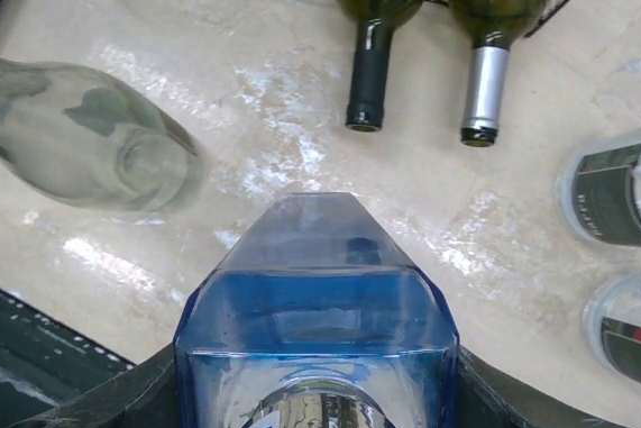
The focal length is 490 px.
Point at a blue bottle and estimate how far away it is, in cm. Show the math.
Position in the image: (319, 342)
Opposite edges: (177, 366), (457, 366)
Size in pixels = 457 − 177 = 280 px
Physical size ≈ 6.1 cm
Depth = focal length × physical size / size in pixels = 490 × 6.1 / 280 = 10.7 cm
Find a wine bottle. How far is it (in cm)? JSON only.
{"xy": [494, 21], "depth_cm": 35.8}
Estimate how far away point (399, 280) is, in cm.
12.2
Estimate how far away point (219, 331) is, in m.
0.112
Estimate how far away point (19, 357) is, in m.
0.429
